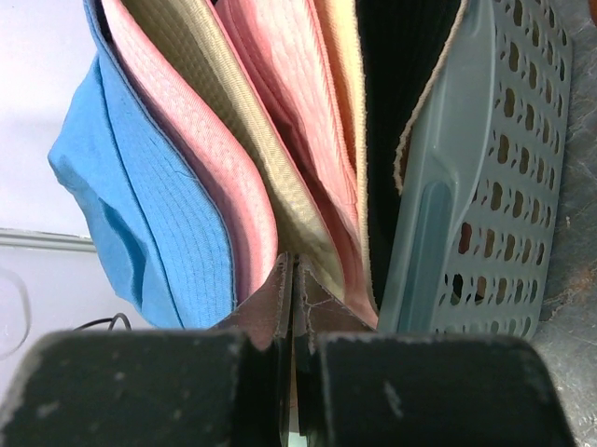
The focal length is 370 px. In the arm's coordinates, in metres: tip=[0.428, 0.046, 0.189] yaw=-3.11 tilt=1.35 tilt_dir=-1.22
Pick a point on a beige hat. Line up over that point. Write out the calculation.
Beige hat: at (183, 28)
Spot straight below the gripper: (293, 265)
Gap right in the image ~ 0.017 m (measured parallel to the ground, though from here the point appears left of the landing spot)
Gap up in the image ~ 0.073 m
Image right, in the arm's axes = (cos(yaw), sin(yaw)) = (cos(-3.11), sin(-3.11)) = (-1.000, -0.032)
Image up, in the arm's axes = (-sin(yaw), cos(yaw)) = (0.032, -1.000)
Move = gap right * image right + gap up * image up = 0.017 * (-1.000, -0.032) + 0.073 * (0.032, -1.000) = (-0.015, -0.074) m
Target = tip + move = (0.428, 0.046) + (-0.015, -0.074) = (0.413, -0.028) m
Distance to move = sqrt((-0.015)**2 + (-0.074)**2) = 0.076 m
Lined up already (within 0.02 m)? 0.076 >= 0.02, so no
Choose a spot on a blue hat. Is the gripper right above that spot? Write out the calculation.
Blue hat: at (156, 225)
Spot straight below the gripper: (293, 265)
Gap right in the image ~ -0.052 m
Gap up in the image ~ 0.022 m
Image right, in the arm's axes = (cos(yaw), sin(yaw)) = (cos(-3.11), sin(-3.11)) = (-1.000, -0.032)
Image up, in the arm's axes = (-sin(yaw), cos(yaw)) = (0.032, -1.000)
Move = gap right * image right + gap up * image up = -0.052 * (-1.000, -0.032) + 0.022 * (0.032, -1.000) = (0.053, -0.020) m
Target = tip + move = (0.428, 0.046) + (0.053, -0.020) = (0.481, 0.026) m
Distance to move = sqrt(0.053**2 + (-0.020)**2) = 0.057 m
Lined up (within 0.02 m)? 0.057 >= 0.02, so no
